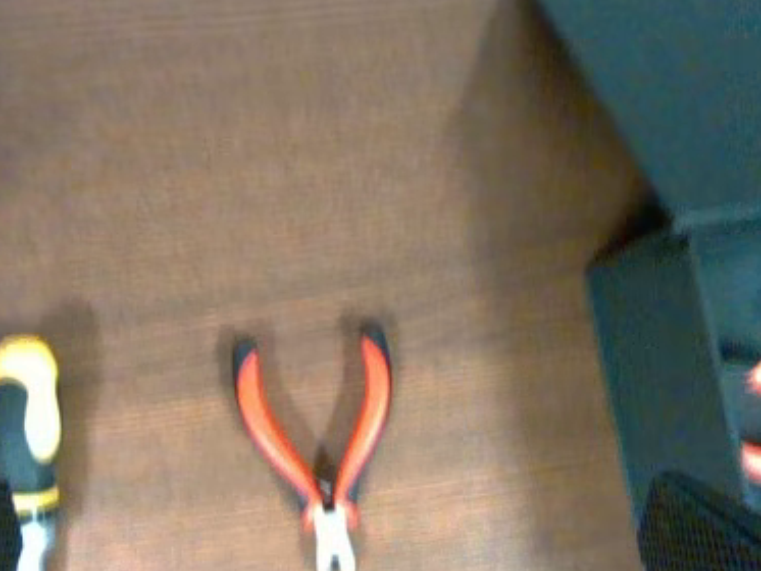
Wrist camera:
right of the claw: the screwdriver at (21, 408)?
no
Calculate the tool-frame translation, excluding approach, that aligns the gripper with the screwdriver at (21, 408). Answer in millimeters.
It's 123 mm to the left and 89 mm down in the gripper's frame.
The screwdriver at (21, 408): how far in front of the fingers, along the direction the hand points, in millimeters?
139 mm or so.
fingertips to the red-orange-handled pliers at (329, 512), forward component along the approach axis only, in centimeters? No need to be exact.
Approximately 13 cm.
